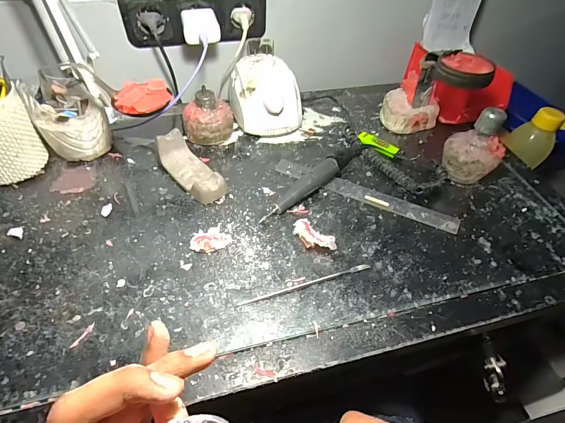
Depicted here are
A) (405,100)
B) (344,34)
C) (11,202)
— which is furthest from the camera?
(344,34)

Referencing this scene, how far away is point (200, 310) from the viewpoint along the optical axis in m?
0.35

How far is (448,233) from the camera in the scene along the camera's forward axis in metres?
0.44

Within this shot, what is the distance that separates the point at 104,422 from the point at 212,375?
0.15 metres

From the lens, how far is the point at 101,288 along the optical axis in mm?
364

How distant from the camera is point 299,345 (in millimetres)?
338

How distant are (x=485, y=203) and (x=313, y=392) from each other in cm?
35.3

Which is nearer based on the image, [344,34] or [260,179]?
[260,179]

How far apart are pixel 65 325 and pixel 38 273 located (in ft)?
0.26

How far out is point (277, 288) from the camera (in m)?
0.37

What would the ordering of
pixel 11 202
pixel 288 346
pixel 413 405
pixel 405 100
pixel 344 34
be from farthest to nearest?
pixel 344 34, pixel 405 100, pixel 413 405, pixel 11 202, pixel 288 346

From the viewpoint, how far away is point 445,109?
58.1 centimetres

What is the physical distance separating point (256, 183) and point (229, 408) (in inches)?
11.30

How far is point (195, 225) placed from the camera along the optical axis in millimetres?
426

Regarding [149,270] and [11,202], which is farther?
[11,202]

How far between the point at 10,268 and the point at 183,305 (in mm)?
199

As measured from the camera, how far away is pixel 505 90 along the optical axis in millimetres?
563

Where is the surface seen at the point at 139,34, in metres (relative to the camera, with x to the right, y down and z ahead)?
(-0.220, -0.273, 0.522)

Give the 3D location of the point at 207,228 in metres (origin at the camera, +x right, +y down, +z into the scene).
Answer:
(-0.093, 0.021, 0.424)

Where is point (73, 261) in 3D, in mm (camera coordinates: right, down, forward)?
(-236, 57, 383)

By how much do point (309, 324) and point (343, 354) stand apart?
44mm

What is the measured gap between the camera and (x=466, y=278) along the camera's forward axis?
1.300 ft

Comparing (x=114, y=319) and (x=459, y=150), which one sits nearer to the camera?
(x=114, y=319)
